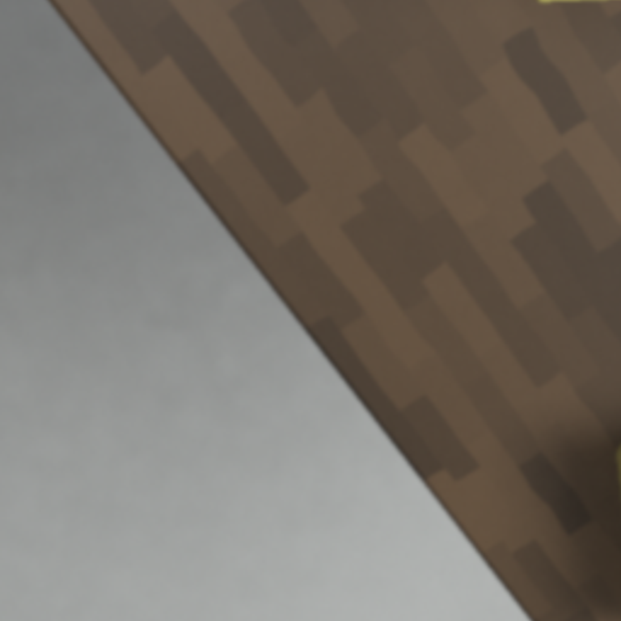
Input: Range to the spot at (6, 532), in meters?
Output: Depth: 1.294 meters.
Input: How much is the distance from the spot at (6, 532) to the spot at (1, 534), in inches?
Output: They're about 0.2 inches apart.
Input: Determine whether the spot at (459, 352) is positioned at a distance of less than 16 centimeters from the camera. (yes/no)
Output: No
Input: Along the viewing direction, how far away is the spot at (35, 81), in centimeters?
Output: About 113.7 centimeters.
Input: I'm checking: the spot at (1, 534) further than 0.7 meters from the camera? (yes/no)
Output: Yes
